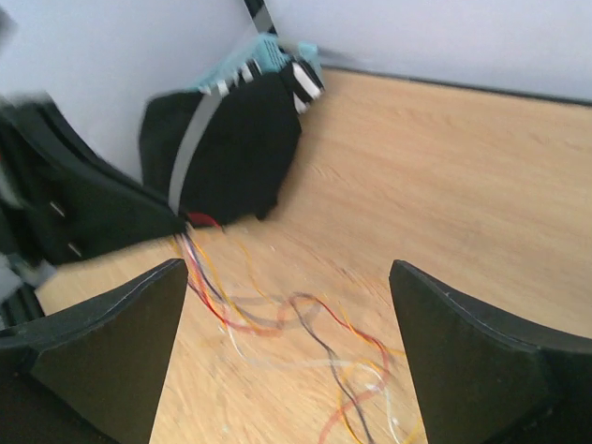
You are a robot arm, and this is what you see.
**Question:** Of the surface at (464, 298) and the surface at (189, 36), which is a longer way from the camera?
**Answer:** the surface at (189, 36)

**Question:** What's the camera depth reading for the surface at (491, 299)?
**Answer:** 37.6 centimeters

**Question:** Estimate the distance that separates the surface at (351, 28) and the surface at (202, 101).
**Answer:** 31.7 centimeters

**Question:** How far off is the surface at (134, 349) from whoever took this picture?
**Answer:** 10.1 centimeters

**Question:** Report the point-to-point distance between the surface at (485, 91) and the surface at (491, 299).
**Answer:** 38.3 centimeters

